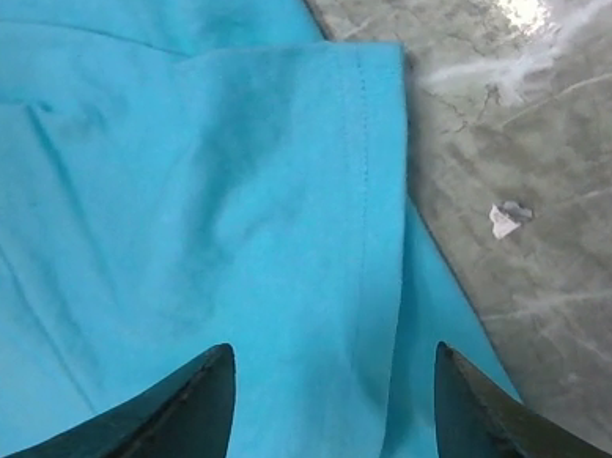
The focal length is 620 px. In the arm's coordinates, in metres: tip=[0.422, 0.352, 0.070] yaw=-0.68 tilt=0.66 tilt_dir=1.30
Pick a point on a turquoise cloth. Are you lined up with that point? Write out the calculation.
Turquoise cloth: at (115, 166)
Where the gripper would land if it went straight down: (377, 310)
Gap right in the image ≈ -0.090 m
Gap up in the image ≈ 0.041 m
Image right, in the arm's axes = (cos(yaw), sin(yaw)) = (cos(-0.68), sin(-0.68)) = (0.778, -0.629)
Image up, in the arm's axes = (-sin(yaw), cos(yaw)) = (0.629, 0.778)
Move = gap right × image right + gap up × image up = -0.090 × (0.778, -0.629) + 0.041 × (0.629, 0.778) = (-0.044, 0.089) m
New position = tip + move = (0.422, 0.352) + (-0.044, 0.089) = (0.378, 0.441) m
Distance to move = √((-0.044)² + 0.089²) = 0.099 m
Lined up (within 0.02 m)? 0.099 ≥ 0.02, so no
